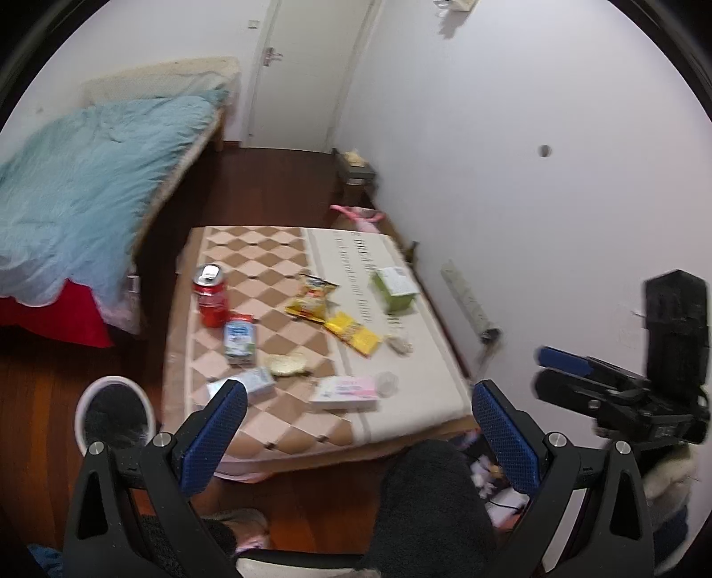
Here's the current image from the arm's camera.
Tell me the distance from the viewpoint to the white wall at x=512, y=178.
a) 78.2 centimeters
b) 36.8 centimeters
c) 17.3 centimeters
a)
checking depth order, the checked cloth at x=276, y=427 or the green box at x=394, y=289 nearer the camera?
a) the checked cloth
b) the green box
a)
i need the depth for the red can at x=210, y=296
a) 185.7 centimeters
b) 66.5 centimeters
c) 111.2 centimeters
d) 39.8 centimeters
d)
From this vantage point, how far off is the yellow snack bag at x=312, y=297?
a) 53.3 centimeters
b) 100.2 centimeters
a)
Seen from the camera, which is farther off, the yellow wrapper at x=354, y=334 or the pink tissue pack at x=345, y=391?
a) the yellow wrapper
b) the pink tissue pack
a)
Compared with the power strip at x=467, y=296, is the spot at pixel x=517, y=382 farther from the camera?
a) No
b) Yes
a)
